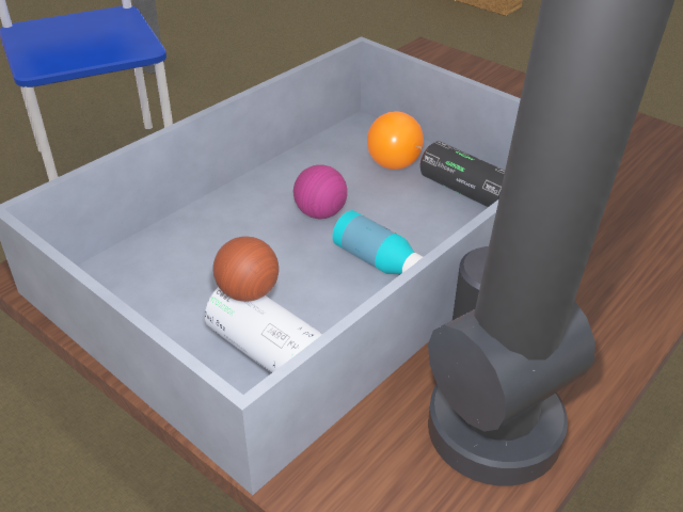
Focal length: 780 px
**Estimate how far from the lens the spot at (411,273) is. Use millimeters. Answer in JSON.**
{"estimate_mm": 757}

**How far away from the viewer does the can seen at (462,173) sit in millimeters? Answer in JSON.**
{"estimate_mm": 1026}

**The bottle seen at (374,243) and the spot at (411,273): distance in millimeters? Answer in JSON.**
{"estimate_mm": 162}

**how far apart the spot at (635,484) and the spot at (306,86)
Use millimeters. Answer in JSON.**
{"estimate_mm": 1198}

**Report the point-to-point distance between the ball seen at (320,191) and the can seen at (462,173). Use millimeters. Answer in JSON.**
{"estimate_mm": 196}

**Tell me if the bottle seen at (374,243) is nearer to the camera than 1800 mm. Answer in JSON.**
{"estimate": true}

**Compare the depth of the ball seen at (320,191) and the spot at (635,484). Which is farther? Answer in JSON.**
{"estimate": "spot at (635,484)"}

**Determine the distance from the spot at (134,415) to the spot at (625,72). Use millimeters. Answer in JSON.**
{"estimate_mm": 577}

